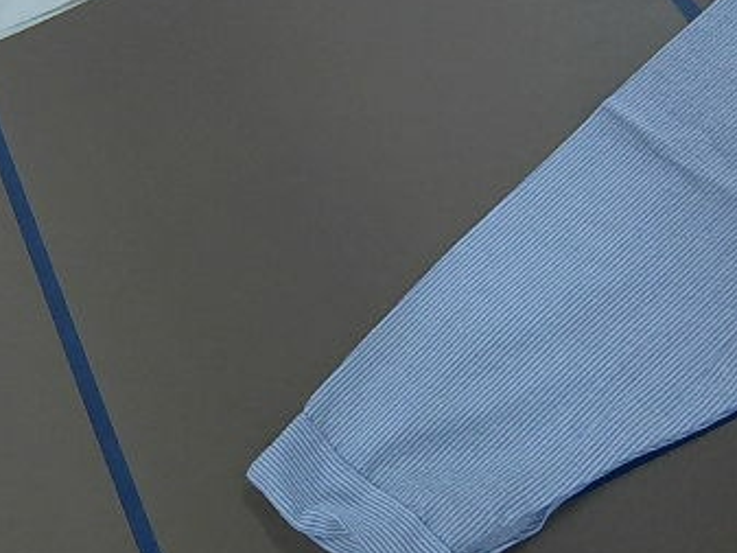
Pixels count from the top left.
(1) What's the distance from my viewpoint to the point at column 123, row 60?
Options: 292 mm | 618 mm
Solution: 618 mm
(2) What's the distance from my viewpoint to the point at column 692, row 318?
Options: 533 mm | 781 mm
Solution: 533 mm
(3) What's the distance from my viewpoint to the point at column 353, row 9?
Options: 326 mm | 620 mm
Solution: 620 mm
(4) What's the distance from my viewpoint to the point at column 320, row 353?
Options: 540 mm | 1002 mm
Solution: 540 mm
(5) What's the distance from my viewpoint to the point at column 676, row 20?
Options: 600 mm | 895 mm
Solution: 600 mm
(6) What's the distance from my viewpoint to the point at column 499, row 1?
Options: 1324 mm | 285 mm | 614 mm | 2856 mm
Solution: 614 mm
